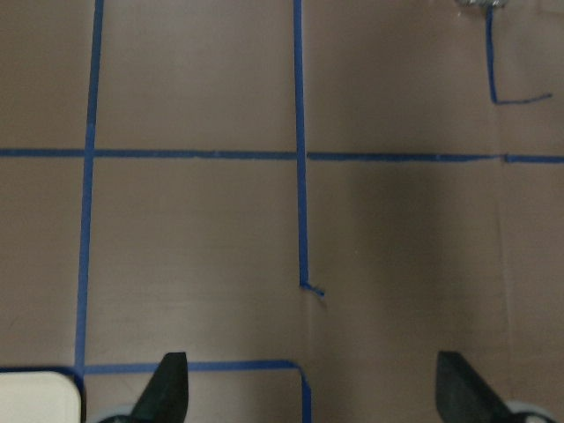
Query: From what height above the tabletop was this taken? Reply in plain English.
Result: The lens's height over the tabletop is 462 millimeters.
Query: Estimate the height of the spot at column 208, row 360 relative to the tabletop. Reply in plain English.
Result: Measured up from the tabletop, the spot at column 208, row 360 is at 0 millimeters.
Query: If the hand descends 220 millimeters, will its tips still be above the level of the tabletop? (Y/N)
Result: Y
